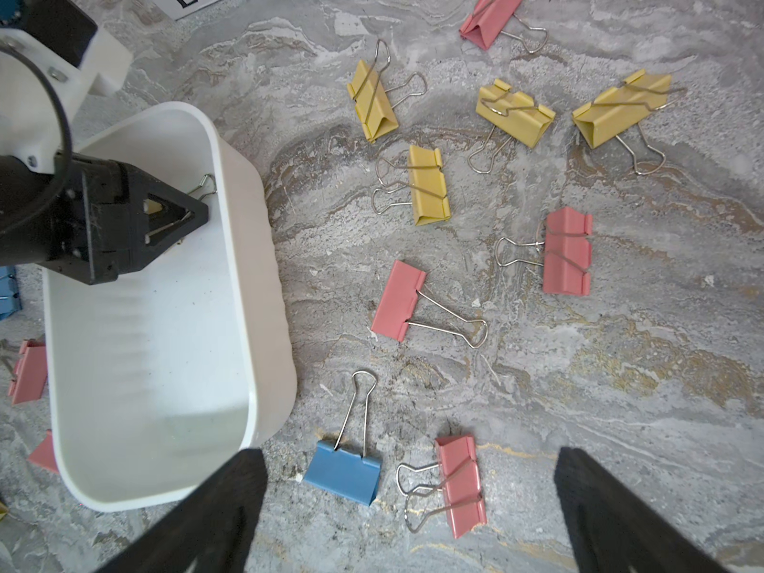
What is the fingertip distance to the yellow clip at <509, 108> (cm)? 20.1 cm
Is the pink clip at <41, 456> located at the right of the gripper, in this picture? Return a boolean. false
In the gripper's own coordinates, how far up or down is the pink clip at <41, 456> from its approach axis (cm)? down: 16.9 cm
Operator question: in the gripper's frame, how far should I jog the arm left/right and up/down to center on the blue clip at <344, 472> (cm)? left: 5.0 cm / down: 12.6 cm
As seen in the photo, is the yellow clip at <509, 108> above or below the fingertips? above
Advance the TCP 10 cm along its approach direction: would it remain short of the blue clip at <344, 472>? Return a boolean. false
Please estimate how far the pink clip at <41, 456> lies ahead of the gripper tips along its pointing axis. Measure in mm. 124 mm
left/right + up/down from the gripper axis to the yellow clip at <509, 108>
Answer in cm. right: 6.0 cm / up: 8.9 cm
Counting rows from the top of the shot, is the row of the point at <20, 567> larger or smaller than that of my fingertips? larger
